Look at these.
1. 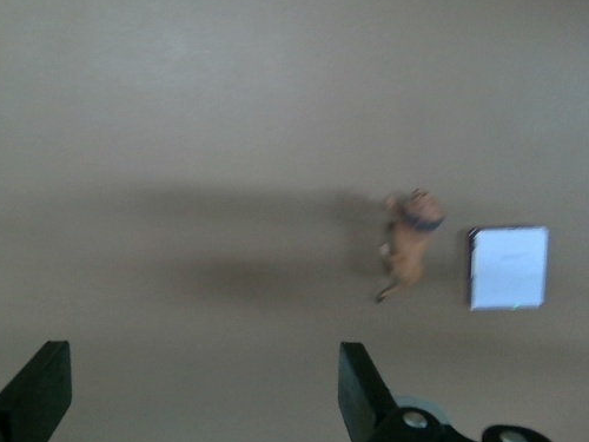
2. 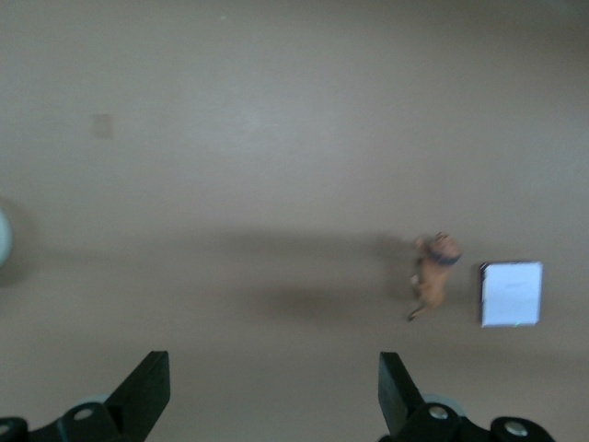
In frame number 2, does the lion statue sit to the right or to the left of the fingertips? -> Right
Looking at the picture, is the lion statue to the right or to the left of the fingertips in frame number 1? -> Right
